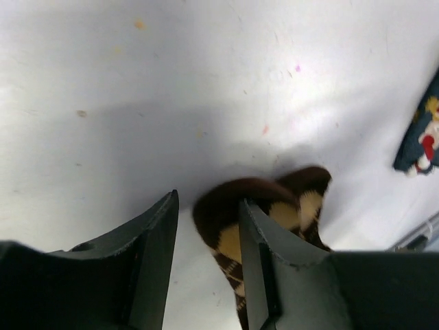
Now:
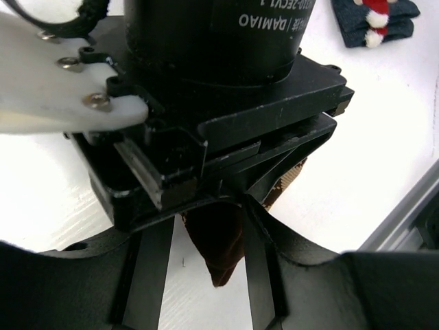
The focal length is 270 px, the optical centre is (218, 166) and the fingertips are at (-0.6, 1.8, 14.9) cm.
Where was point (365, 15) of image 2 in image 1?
[420, 155]
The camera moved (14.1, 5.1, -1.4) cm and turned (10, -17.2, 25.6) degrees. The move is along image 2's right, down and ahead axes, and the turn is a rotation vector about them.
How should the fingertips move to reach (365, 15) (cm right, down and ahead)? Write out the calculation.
In image 1: (420, 155)
Lens distortion: small
Corrected for the turn = (420, 155) rotated by (-10, 17.2, -25.6) degrees = (552, 70)
Disparity in x = 552 − 365 = 187 px
Pixels from centre = 552 − 218 = 334 px
Depth = (focal length × move right − pixels from centre × move ahead) ÷ disparity = (270 × 14.1 − 334 × (-1.4)) ÷ 187 = (3807 − (-467.6)) ÷ 187 = 4274.6 ÷ 187 = 22.9 cm
Right of the camera ≈ 12.7 cm
Down from the camera ≈ -13.0 cm
From the fingertips = (right, down, depth) − fingertips = (12.7, -13.0, 22.9) − (-0.6, 1.8, 14.9) = (13.3, -14.8, 8.0) cm
If I closed now, would that point be between the fingertips? no
